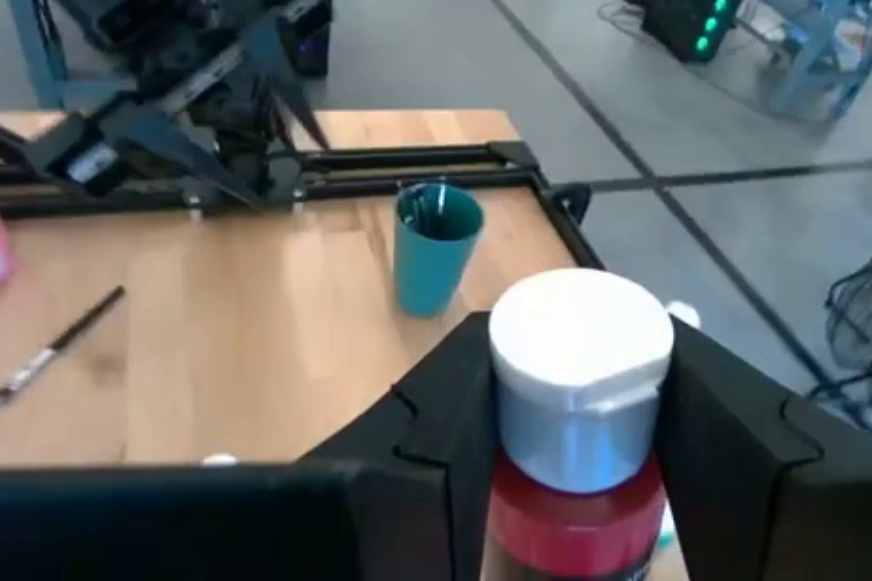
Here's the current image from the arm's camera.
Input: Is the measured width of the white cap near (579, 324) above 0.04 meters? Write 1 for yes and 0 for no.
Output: 0
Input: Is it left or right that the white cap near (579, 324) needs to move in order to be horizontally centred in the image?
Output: left
